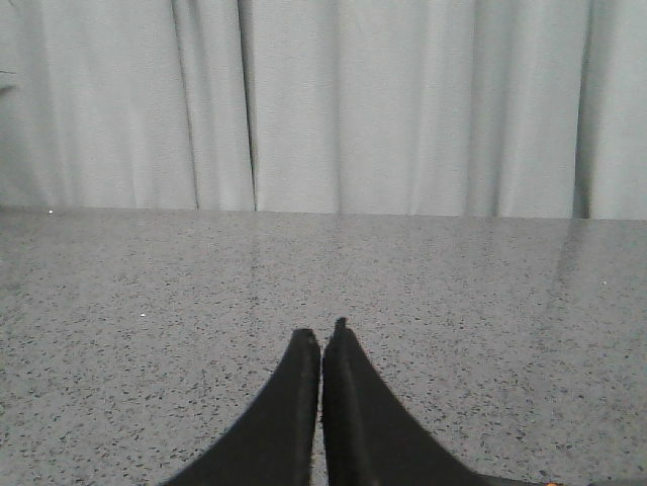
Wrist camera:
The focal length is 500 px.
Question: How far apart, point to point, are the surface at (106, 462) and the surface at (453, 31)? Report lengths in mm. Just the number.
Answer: 510

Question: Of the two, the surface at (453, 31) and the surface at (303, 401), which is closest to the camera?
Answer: surface at (303, 401)

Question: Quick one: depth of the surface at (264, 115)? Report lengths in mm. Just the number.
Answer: 580

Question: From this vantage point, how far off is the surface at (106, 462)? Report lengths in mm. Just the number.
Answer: 231

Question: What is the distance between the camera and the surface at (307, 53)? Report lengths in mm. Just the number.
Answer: 561

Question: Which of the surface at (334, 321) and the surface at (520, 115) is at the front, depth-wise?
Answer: surface at (334, 321)

